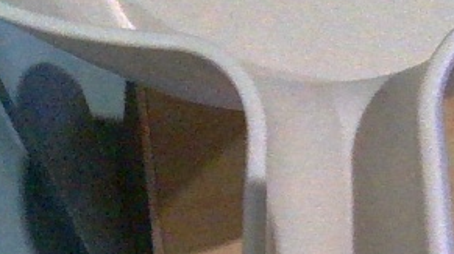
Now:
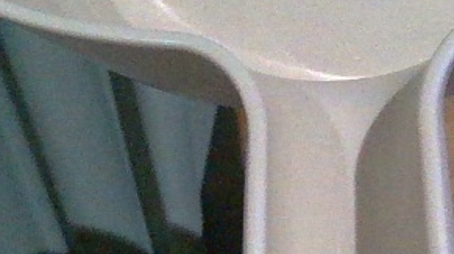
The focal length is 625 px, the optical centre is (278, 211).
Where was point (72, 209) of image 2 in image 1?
out of view
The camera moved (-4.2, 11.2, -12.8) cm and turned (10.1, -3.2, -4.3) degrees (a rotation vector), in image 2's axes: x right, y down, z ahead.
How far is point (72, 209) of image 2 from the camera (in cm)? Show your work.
Same point in image 1: out of view, so can't triangulate
Depth: about 83.7 cm
